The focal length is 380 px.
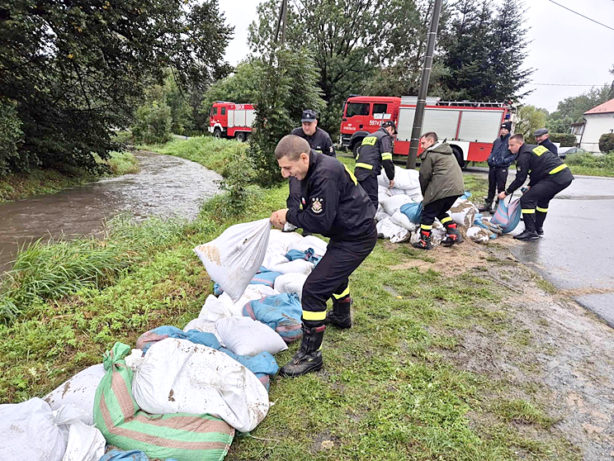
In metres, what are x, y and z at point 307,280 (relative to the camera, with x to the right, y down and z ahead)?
(0.00, 0.34, 2.52)

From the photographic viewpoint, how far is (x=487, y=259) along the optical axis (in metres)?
4.92

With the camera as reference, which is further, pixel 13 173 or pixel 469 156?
pixel 469 156

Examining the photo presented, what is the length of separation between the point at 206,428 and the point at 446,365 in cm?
167

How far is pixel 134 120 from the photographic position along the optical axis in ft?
38.4

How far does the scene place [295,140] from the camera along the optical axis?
2309 millimetres

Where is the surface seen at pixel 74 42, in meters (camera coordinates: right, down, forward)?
(-4.23, -3.42, 6.84)

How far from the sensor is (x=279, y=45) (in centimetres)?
916

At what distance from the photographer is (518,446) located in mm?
1963

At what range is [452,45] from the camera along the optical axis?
69.4 ft

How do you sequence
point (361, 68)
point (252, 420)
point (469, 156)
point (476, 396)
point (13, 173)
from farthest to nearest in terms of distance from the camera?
point (361, 68) > point (469, 156) > point (13, 173) > point (476, 396) > point (252, 420)

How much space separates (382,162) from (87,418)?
183 inches

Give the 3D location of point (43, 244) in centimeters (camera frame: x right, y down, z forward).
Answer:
(-312, 17, 444)

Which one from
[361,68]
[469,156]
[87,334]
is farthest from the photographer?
[361,68]

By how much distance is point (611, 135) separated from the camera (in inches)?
954

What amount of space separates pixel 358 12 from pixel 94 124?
17237 mm

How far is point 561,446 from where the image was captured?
197cm

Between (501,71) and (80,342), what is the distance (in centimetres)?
2376

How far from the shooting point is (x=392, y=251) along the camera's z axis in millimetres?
5141

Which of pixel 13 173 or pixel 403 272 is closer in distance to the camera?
pixel 403 272

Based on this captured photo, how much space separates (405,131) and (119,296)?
1367 centimetres

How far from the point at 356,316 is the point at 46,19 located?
7543 mm

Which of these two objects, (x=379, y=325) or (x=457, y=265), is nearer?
(x=379, y=325)
